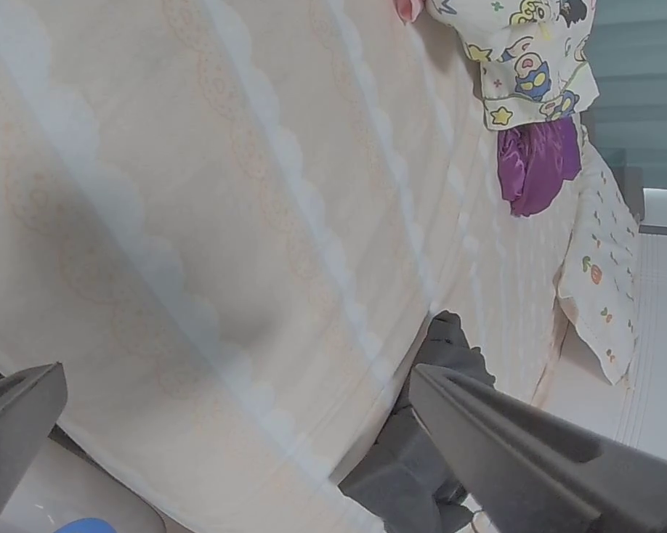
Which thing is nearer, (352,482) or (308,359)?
(308,359)

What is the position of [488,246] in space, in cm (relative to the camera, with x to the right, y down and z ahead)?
(16.8, -1.7, 41.0)

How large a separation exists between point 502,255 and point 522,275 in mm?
145

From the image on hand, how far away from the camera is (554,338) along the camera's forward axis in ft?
3.431

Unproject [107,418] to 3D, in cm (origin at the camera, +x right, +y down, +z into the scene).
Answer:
(-8.2, 6.2, 12.6)

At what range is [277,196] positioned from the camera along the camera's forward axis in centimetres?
16.2

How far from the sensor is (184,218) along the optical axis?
127 mm

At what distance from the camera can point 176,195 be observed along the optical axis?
0.403 feet

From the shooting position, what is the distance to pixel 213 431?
0.534 feet

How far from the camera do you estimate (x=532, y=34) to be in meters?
0.267

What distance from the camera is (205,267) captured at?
139 millimetres

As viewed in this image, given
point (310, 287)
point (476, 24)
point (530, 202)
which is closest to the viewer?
point (310, 287)

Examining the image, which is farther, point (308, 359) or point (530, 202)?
point (530, 202)

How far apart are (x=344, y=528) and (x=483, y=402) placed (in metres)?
0.278

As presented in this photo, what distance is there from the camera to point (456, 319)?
1.022ft

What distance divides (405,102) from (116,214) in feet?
0.645

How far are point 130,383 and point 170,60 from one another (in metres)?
0.120

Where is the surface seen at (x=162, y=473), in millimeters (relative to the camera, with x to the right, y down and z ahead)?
(-71, 97, 151)

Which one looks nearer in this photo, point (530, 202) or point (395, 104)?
point (395, 104)

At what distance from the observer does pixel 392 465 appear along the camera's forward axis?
0.770 feet

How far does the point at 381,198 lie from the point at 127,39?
0.545 feet

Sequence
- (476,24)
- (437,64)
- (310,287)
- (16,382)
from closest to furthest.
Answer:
(16,382)
(310,287)
(476,24)
(437,64)
